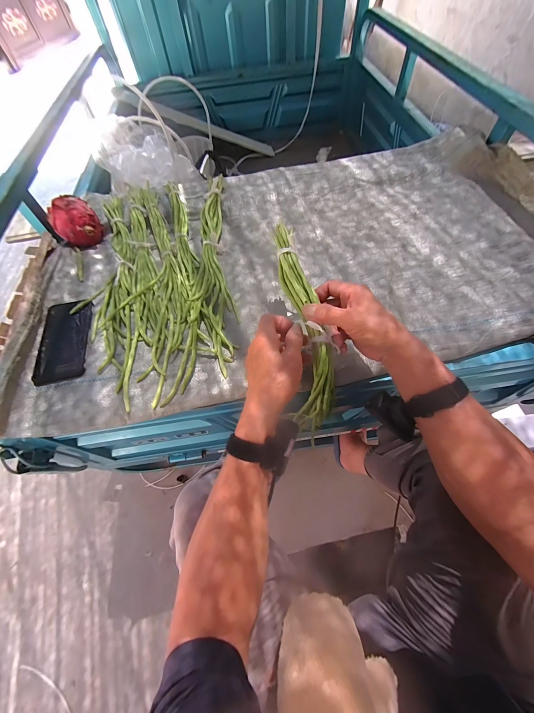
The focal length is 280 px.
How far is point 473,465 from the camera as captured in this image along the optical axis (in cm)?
30.1

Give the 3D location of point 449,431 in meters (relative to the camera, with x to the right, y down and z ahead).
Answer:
(0.210, 0.086, 0.317)

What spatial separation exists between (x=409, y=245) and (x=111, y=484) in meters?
1.41

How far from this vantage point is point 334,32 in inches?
46.28

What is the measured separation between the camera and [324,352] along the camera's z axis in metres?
0.37

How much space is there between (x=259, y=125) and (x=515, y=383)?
1.60 m

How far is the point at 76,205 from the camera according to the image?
61.1 cm

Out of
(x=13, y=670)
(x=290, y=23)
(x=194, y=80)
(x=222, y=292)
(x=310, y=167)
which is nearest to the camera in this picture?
(x=222, y=292)

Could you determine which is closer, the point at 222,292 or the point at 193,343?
the point at 193,343

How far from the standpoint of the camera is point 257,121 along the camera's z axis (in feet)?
4.60

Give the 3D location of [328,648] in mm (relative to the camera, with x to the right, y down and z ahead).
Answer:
(55, 260, 246)

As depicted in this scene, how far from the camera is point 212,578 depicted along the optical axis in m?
0.27

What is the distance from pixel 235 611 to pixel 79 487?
127.6cm

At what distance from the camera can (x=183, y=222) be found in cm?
64.5

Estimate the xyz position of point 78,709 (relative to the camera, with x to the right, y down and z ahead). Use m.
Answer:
(-0.581, 1.086, 0.849)

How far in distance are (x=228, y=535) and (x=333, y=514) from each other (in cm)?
91.6

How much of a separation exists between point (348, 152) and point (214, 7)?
0.81 metres

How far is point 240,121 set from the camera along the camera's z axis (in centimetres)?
139.6

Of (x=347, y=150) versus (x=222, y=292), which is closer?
(x=222, y=292)

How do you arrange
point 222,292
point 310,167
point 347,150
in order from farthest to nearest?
point 347,150
point 310,167
point 222,292

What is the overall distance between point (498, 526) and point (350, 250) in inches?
20.01

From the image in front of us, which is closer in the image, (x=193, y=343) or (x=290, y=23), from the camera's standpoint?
(x=193, y=343)

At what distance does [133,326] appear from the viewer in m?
0.51
